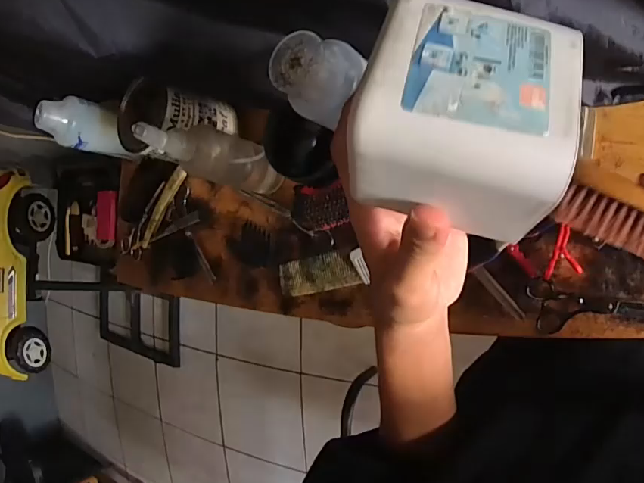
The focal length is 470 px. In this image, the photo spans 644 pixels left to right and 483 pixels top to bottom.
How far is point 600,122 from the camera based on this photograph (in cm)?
36.1

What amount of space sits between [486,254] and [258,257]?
263 mm

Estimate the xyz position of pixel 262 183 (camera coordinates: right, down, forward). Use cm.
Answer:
(-7.0, -6.5, 53.5)

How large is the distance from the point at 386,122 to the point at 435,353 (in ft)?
0.624

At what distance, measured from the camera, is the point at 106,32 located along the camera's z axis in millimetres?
323

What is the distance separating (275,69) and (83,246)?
1.208m

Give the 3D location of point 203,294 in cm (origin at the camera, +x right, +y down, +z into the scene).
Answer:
(-15.7, 7.0, 59.2)

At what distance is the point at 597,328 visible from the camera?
36.5 cm

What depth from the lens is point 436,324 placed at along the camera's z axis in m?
0.288

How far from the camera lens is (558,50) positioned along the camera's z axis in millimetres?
159

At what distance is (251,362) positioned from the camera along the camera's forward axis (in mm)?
1658

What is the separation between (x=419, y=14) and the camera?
167 mm

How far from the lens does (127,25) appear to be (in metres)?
0.316

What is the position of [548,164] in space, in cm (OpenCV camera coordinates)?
(8.1, -2.7, 15.1)

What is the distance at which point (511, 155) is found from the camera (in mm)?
155
